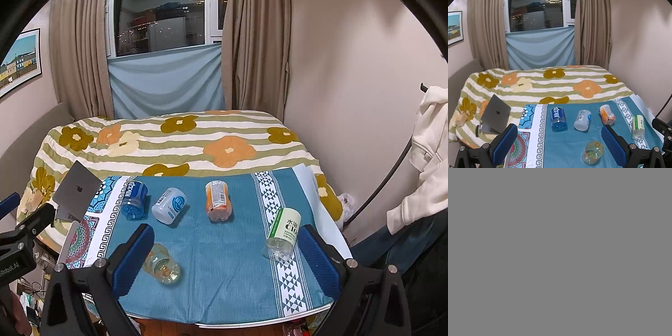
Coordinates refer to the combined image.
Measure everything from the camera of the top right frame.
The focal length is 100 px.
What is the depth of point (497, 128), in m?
0.558
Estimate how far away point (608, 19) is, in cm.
101.6
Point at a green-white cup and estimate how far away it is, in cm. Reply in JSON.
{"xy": [638, 124], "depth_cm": 31.5}
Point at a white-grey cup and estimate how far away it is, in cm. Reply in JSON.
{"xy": [583, 120], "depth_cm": 36.5}
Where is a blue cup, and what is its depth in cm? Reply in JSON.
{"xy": [558, 119], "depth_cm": 37.2}
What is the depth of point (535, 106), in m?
0.521
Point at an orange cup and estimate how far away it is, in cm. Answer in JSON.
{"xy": [606, 116], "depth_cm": 37.9}
